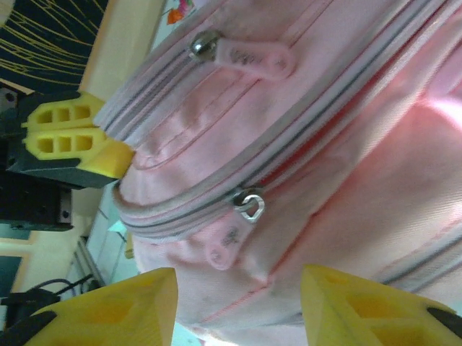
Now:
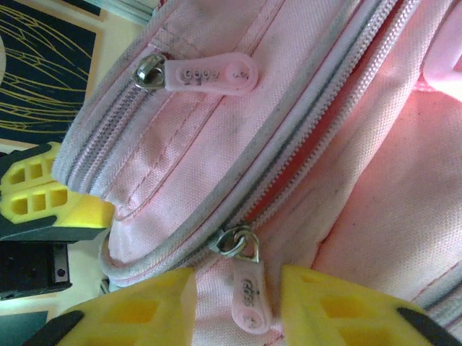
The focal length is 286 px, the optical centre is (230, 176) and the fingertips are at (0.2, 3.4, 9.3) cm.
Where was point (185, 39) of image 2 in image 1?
[237, 22]
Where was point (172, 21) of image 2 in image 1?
[229, 5]
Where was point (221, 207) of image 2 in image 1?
[243, 169]
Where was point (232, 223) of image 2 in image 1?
[249, 184]
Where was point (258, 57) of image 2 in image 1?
[296, 51]
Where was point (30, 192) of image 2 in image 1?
[57, 134]
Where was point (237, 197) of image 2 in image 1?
[257, 163]
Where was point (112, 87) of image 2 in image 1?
[168, 52]
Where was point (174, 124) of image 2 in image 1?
[212, 94]
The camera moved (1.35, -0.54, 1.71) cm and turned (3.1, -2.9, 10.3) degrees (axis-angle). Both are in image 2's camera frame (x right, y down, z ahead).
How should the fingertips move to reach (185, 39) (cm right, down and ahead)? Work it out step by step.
In image 1: (237, 22)
Lens distortion: small
Without the rotation = (237, 22) rotated by (-3.1, 2.9, -10.3) degrees = (225, 41)
Shift in x = 225 - 185 = 40 px
Pixels from centre = 225 - 230 = -5 px
Depth = (focal length × move right - pixels from centre × move ahead) / shift = (286 × 1.35 - (-5) × 1.71) / 40 = (386.1 - (-8.55)) / 40 = 394.65 / 40 = 9.9 cm
Right of the camera = (x - centre x) × depth / focal length = (185 - 230) × 9.9 / 286 = -1.6 cm
Down from the camera = (y - centre y) × depth / focal length = (39 - 176) × 9.9 / 286 = -4.7 cm
From the fingertips = (right, down, depth) - fingertips = (-1.6, -4.7, 9.9) - (0.2, 3.4, 9.3) = (-1.8, -8.1, 0.6) cm
Is that point where the fingertips would close? no
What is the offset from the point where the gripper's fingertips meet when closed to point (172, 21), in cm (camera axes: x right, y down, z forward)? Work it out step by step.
In image 1: (229, 5)
Lens distortion: small
Without the rotation = (229, 5) rotated by (-3.1, 2.9, -10.3) degrees = (215, 27)
Shift in x = 215 - 172 = 43 px
Pixels from centre = 215 - 230 = -15 px
Depth = (focal length × move right - pixels from centre × move ahead) / shift = (286 × 1.35 - (-15) × 1.71) / 43 = (386.1 - (-25.65)) / 43 = 411.75 / 43 = 9.6 cm
Right of the camera = (x - centre x) × depth / focal length = (172 - 230) × 9.6 / 286 = -1.9 cm
Down from the camera = (y - centre y) × depth / focal length = (21 - 176) × 9.6 / 286 = -5.2 cm
From the fingertips = (right, down, depth) - fingertips = (-1.9, -5.2, 9.6) - (0.2, 3.4, 9.3) = (-2.1, -8.6, 0.3) cm
Is that point where the fingertips would close? no
